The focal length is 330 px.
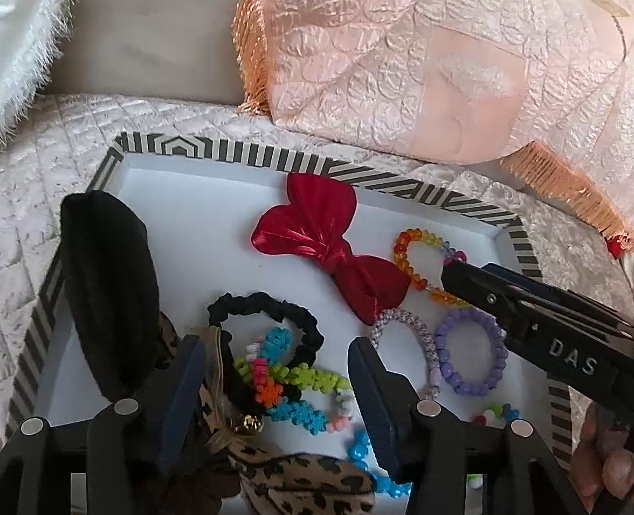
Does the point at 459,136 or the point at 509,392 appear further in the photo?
the point at 459,136

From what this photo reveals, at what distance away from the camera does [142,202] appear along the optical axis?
19.9 centimetres

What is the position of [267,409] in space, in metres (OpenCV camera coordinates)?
(-0.022, 0.071, 0.144)

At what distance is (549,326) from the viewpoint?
0.096 metres

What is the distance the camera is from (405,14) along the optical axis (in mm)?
227

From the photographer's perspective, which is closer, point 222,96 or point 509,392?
point 509,392

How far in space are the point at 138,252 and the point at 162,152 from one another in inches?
3.92

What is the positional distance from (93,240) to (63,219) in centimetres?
2.4

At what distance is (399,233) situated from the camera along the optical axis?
0.814 ft

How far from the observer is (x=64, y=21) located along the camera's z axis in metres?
0.154

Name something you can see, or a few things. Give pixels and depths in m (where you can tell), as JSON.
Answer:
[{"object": "striped tray", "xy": [336, 167], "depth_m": 0.224}, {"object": "neon bead strand", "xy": [307, 380]}]

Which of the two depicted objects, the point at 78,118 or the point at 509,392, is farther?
the point at 78,118

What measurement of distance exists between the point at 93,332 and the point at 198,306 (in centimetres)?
6.7

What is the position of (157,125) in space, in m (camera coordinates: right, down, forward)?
(-0.145, -0.126, 0.267)

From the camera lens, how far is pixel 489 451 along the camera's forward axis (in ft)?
0.216

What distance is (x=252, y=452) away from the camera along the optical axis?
0.415 feet

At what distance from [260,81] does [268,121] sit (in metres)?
0.041

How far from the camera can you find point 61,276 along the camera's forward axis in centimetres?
13.5
